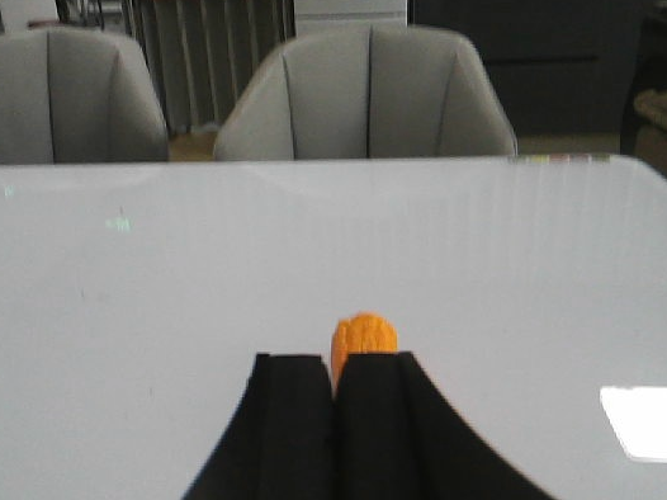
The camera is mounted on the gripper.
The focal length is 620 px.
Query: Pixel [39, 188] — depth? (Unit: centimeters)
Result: Pixel [39, 188] sits about 84.5 centimeters away.
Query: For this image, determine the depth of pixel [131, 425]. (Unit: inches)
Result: It's roughly 15.9 inches from the lens.
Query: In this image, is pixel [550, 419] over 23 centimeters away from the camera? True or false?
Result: true
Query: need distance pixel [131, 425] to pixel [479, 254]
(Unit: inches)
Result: It comes to 14.4 inches.
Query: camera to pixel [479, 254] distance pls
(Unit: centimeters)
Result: 62.0 centimeters from the camera.
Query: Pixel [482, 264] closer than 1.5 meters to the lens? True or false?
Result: true
